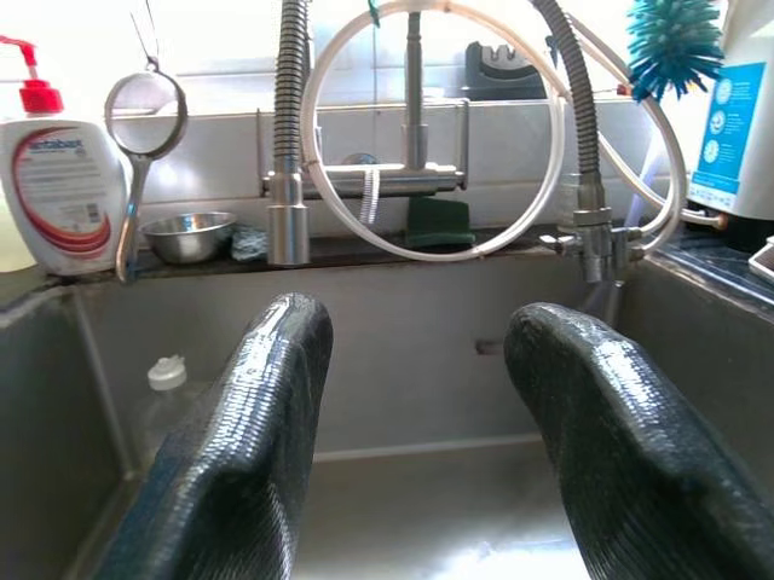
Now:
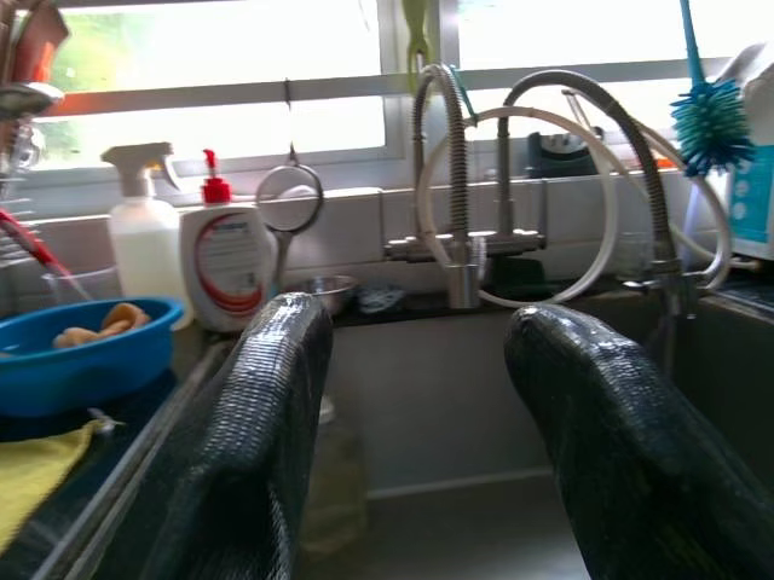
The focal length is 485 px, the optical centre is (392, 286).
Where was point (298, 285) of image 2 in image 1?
[162, 223]
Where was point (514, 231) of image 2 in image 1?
[426, 165]
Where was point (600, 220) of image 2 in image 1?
[544, 157]
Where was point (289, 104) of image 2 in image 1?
out of view
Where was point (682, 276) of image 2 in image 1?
[610, 231]
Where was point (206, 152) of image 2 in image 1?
[21, 45]
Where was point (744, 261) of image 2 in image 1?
[709, 216]
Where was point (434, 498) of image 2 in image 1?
[327, 470]
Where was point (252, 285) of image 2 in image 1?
[95, 220]
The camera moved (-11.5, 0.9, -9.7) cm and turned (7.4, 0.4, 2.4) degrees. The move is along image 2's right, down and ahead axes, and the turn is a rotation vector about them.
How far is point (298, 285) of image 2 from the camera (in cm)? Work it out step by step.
Match in image 1: (162, 223)
Lens distortion: small
Corrected for the turn = (162, 223) rotated by (-7.4, -0.4, -2.4) degrees = (158, 296)
Parallax in x = 158 - 298 = -140 px
Pixels from centre = 158 - 392 = -234 px
Depth = (focal length × move right - pixels from centre × move ahead) / parallax = (485 × (-11.5) - (-234) × (-9.7)) / (-140) = (-5577.5 - 2269.8) / (-140) = -7847.3 / (-140) = 56.1 cm
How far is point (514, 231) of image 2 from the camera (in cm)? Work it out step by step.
Match in image 1: (426, 165)
Lens distortion: small
Corrected for the turn = (426, 165) rotated by (-7.4, -0.4, -2.4) degrees = (418, 229)
Parallax in x = 418 - 514 = -96 px
Pixels from centre = 418 - 392 = 26 px
Depth = (focal length × move right - pixels from centre × move ahead) / parallax = (485 × (-11.5) - 26 × (-9.7)) / (-96) = (-5577.5 - (-252.2)) / (-96) = -5325.3 / (-96) = 55.5 cm
